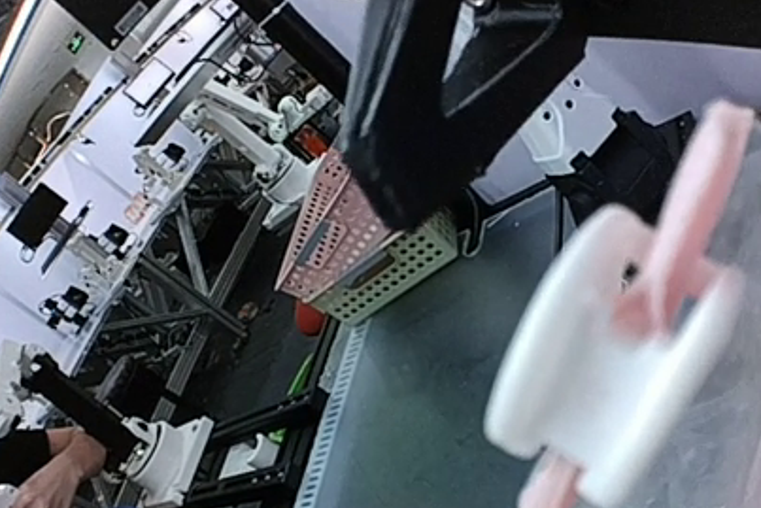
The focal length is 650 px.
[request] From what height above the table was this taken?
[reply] The camera is at 37.6 centimetres.
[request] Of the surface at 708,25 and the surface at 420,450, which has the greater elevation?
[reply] It's the surface at 708,25.
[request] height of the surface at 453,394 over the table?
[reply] Its height is 0.0 centimetres.
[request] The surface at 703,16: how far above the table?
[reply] Its height is 32.0 centimetres.
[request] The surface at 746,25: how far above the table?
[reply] It's 31.5 centimetres up.
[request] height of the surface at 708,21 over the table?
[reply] Its height is 31.9 centimetres.
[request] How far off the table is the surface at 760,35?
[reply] It's 31.2 centimetres up.
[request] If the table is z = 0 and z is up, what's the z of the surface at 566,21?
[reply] It's 33.6 centimetres up.
